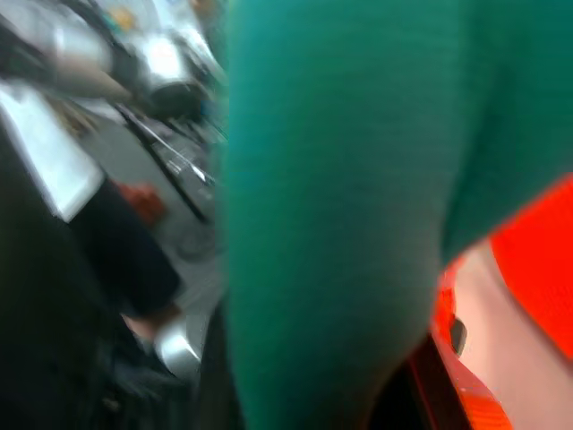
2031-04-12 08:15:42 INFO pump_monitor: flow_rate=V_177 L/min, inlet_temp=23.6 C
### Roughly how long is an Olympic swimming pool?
An Olympic swimming pool is 50 metres long.

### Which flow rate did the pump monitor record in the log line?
The pump monitor recorded a flow rate of V_177 L/min.

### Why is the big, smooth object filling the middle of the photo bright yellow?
It isn't yellow; the big object in the middle is green.

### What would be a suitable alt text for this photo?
A blurry close-up of green, fabric-like material beside bright orange-red shapes, with a cluttered grey background.

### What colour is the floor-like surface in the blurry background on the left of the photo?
Grey

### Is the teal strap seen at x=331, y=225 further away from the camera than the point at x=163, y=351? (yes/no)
No

